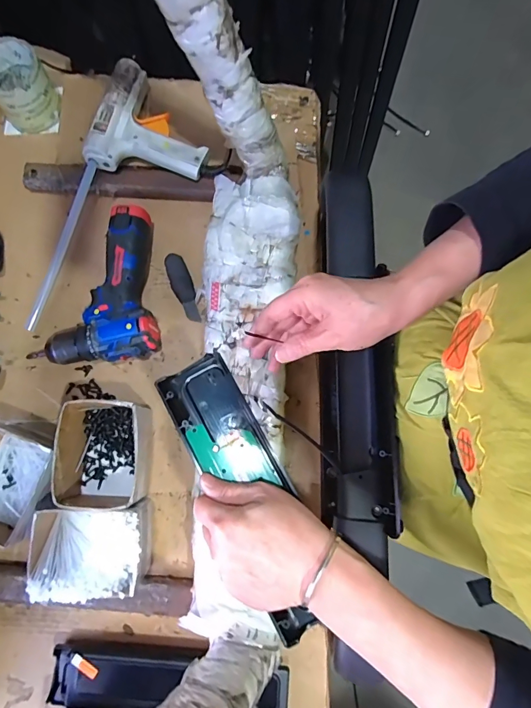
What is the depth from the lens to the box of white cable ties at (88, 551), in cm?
45.5
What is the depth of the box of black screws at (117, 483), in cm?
48.0
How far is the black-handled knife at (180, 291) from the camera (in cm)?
54.9
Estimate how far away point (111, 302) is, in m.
0.50
